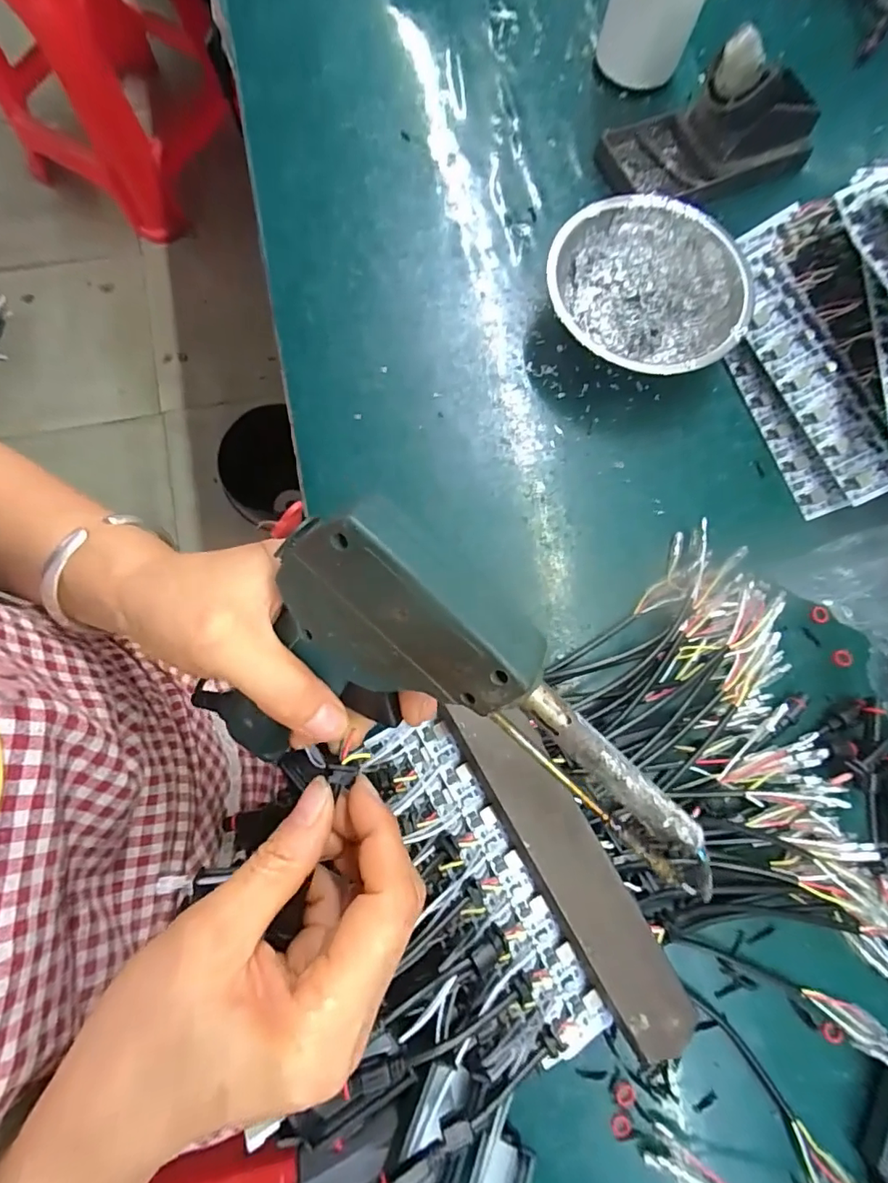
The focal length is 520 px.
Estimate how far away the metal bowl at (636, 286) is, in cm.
34.2
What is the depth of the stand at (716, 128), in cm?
35.3
